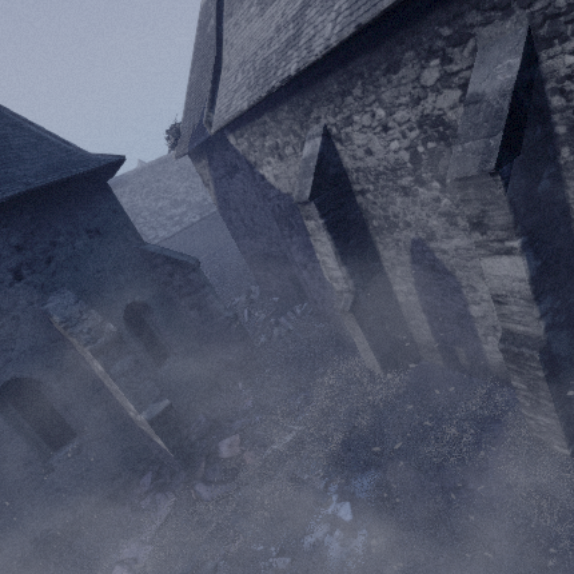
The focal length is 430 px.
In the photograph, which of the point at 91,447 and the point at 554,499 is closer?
the point at 554,499

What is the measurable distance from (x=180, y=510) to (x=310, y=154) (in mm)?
7778

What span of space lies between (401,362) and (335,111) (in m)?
5.73

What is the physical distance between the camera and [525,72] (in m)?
4.57

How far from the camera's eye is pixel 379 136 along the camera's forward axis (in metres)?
7.35

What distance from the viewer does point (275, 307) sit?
59.7ft

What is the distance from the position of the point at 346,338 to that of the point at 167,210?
29.0m

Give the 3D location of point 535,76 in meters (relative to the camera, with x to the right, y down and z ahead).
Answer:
(2.82, -2.37, 4.65)

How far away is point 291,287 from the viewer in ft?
55.1

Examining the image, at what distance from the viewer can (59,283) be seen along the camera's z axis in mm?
9594

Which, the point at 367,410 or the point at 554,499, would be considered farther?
the point at 367,410

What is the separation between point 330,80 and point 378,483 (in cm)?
714

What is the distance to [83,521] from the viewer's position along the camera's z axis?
995 centimetres

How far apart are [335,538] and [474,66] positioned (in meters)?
7.25

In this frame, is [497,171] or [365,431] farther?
[365,431]

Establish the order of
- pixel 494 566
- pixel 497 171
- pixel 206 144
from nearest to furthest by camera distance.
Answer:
pixel 497 171 → pixel 494 566 → pixel 206 144

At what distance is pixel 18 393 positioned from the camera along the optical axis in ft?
30.7

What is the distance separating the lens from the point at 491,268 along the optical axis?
5383 mm

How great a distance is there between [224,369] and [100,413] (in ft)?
12.7

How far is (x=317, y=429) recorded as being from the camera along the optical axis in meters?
9.36

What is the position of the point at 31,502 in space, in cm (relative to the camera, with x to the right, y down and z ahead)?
(-540, 460, 946)

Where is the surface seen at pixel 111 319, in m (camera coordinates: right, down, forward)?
(-4.12, 0.78, 10.44)

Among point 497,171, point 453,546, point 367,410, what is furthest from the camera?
point 367,410
